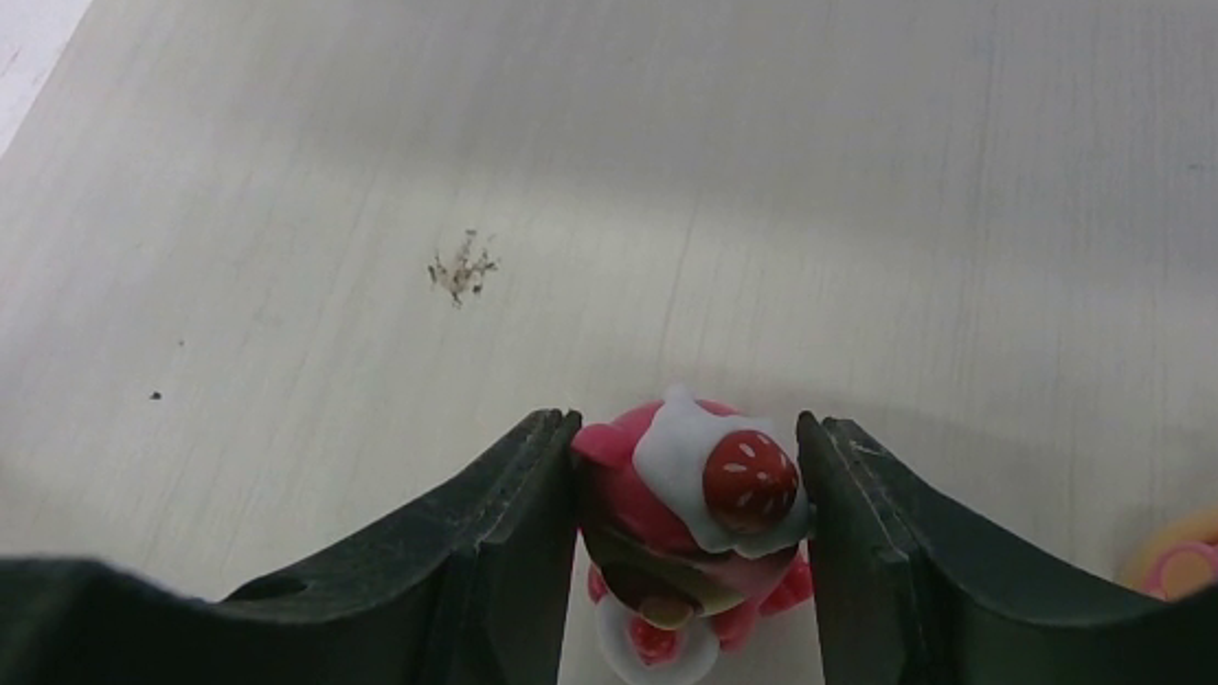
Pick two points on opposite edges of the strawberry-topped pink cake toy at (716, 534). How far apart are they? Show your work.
Actual size ≈ 3.4 cm
Edge pixels: (588, 550), (809, 523)
Size in the image = sqrt((809 - 588)^2 + (550 - 523)^2) = 223 px
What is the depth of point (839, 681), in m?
0.120
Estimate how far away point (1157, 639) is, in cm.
4.1
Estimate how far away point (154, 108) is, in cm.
22.1
